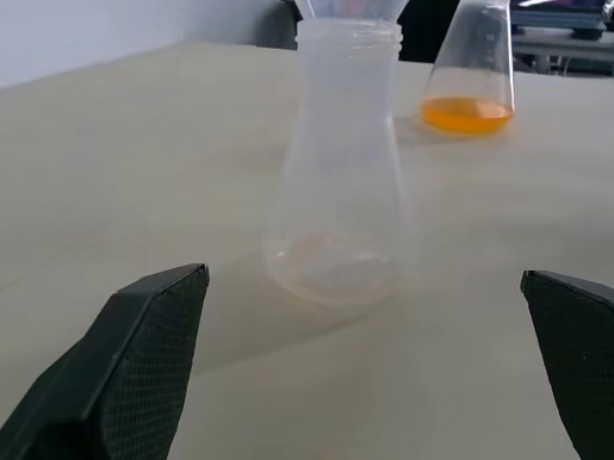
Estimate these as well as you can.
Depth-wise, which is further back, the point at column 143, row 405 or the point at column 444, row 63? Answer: point at column 444, row 63
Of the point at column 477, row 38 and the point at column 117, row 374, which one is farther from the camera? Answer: point at column 477, row 38
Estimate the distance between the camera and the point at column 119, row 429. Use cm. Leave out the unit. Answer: 6.2
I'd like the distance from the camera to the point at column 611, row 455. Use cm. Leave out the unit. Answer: 6.8
